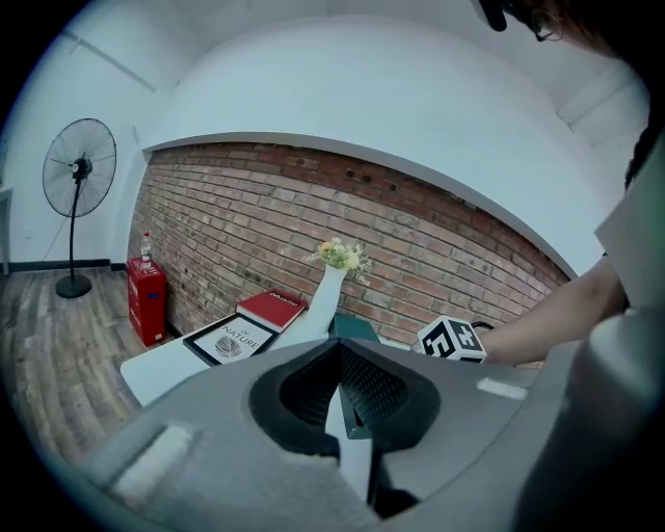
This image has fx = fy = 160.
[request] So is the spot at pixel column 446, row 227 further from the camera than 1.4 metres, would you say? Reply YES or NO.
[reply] NO
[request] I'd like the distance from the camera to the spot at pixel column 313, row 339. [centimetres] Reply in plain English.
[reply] In this image, the depth of the spot at pixel column 313, row 339 is roughly 47.7 centimetres.
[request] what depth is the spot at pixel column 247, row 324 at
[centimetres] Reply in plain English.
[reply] The distance from the camera to the spot at pixel column 247, row 324 is 40.6 centimetres.
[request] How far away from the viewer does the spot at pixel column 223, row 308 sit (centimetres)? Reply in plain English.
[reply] The spot at pixel column 223, row 308 appears at a camera distance of 75.3 centimetres.
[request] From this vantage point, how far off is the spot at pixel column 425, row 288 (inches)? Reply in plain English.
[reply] The range from the camera to the spot at pixel column 425, row 288 is 23.6 inches.
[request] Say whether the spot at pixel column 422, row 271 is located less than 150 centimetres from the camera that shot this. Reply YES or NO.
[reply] YES
